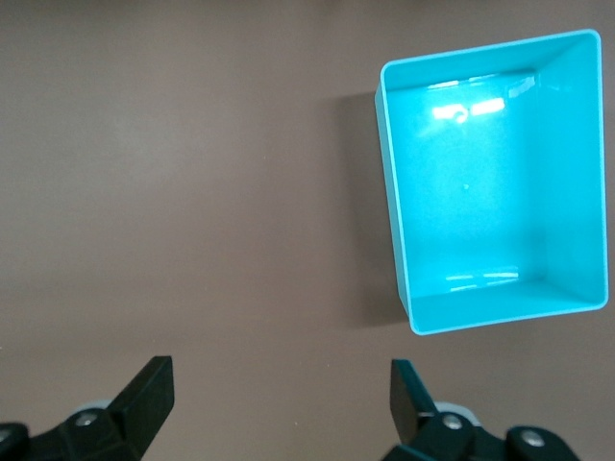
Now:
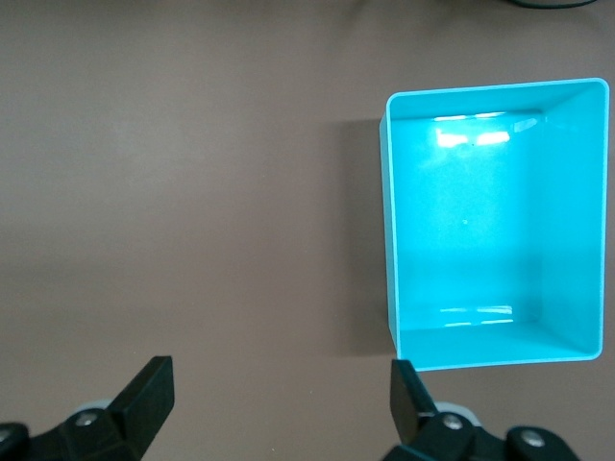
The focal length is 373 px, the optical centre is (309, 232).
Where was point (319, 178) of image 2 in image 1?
[319, 155]
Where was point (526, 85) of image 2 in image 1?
[518, 44]
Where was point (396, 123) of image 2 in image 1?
[391, 94]
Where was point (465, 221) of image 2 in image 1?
[466, 186]
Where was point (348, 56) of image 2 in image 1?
[338, 30]
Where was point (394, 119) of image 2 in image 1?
[389, 90]
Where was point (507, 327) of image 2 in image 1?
[514, 286]
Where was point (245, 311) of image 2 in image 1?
[258, 292]
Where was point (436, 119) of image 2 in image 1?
[431, 87]
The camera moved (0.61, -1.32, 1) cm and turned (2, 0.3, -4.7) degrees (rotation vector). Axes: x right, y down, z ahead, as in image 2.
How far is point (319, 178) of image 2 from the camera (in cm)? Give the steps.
Same point in image 1: (319, 155)
Lens distortion: small
Without the rotation = (319, 155) rotated by (-2, -0.3, 4.7) degrees = (323, 169)
Disparity in y = 169 - 178 = -9 px, too small to triangulate
Depth by eye ≈ 51.0 cm
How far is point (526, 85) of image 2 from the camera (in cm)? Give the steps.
Same point in image 1: (518, 44)
Lens distortion: small
Without the rotation = (518, 44) rotated by (-2, -0.3, 4.7) degrees = (526, 78)
Disparity in y = 78 - 85 = -7 px, too small to triangulate
Depth by eye ≈ 39.2 cm
